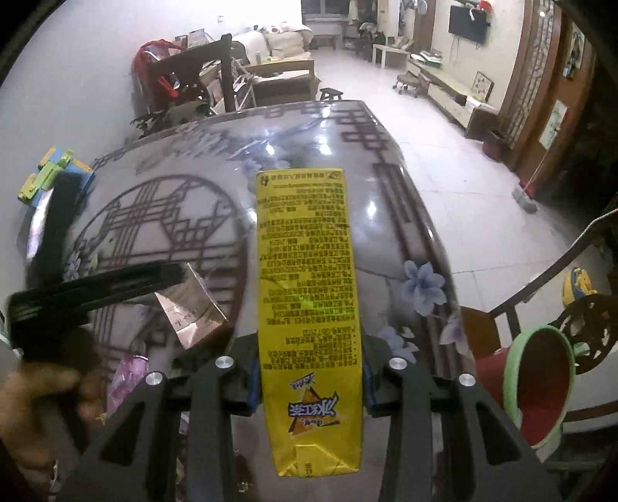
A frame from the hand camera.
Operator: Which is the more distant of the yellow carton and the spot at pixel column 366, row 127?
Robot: the spot at pixel column 366, row 127
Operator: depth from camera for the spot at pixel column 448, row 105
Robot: ~75.9 inches
